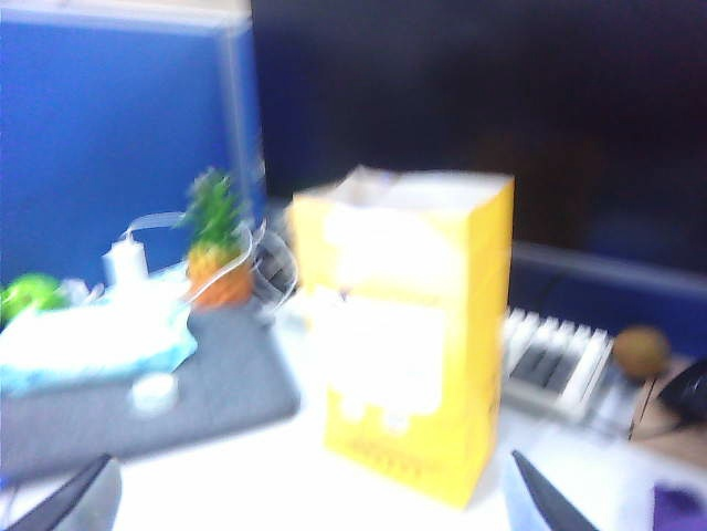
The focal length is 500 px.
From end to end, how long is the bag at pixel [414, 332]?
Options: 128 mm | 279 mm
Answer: 279 mm
